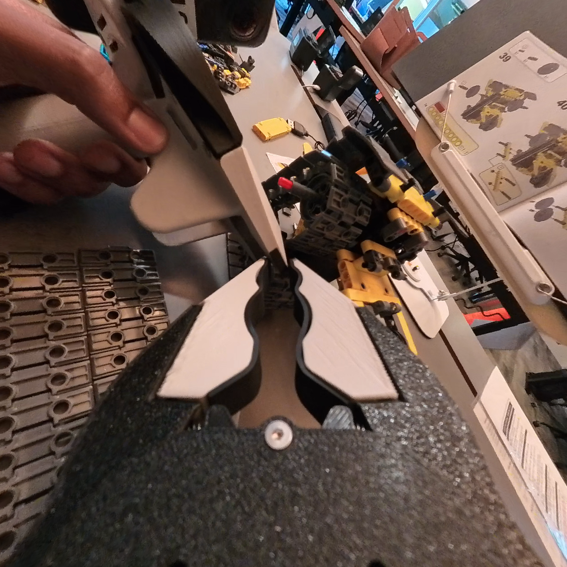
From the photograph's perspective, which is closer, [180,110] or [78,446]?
[78,446]

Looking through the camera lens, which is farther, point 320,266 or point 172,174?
point 320,266

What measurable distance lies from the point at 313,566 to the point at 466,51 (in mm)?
491

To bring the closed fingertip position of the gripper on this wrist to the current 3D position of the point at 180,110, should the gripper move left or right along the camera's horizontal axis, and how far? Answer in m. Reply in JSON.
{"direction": "left", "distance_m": 0.044}

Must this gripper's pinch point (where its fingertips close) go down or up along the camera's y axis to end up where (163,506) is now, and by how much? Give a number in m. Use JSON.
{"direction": "down", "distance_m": 0.054}

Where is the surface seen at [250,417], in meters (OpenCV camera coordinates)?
(-0.021, 0.086, 0.153)

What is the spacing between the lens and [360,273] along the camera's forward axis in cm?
16.8

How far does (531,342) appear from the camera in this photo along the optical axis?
4.29 metres

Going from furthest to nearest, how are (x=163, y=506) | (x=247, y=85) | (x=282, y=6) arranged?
(x=282, y=6) > (x=247, y=85) > (x=163, y=506)

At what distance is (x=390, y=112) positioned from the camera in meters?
1.62

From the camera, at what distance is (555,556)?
0.30m

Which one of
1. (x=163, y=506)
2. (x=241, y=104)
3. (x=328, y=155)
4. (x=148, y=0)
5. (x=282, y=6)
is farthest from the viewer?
(x=282, y=6)

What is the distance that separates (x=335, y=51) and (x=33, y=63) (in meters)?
3.47

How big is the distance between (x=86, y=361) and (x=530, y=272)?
369 mm

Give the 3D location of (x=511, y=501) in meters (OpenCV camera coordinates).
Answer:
(0.283, 0.270, 0.295)

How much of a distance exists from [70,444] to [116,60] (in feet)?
0.54

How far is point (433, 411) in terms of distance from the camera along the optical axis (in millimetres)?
60

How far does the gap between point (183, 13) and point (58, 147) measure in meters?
0.11

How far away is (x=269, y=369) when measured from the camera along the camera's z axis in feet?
0.58

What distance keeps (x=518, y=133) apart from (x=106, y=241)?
0.41 m

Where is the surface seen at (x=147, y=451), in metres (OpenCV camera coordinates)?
(-0.030, 0.037, 0.052)

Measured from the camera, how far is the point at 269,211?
0.12 meters

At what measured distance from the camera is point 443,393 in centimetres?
6.5

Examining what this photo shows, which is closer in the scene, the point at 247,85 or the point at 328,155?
the point at 328,155

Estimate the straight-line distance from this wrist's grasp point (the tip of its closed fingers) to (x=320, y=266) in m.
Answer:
0.04

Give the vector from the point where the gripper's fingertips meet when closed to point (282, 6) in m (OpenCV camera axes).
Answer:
(-0.016, -3.341, 2.734)

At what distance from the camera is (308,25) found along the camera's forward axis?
239.5 cm
